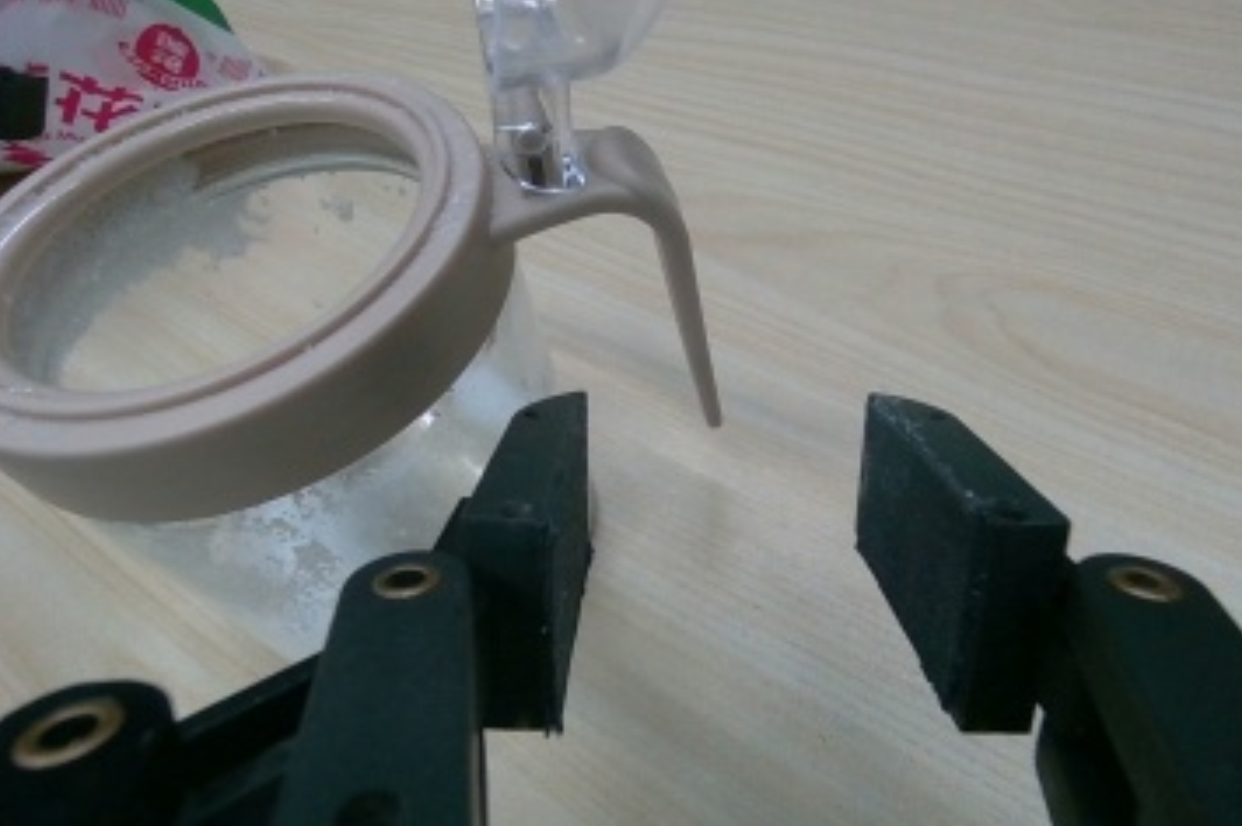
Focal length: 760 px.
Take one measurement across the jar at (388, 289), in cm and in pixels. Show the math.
True span ≈ 9.3 cm
Endpoints: (32, 491), (641, 146)
Span in pixels = √((641 - 32)² + (491 - 146)²) = 700 px
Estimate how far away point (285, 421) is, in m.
0.090
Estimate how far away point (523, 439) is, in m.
0.088
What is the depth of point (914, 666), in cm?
14.9
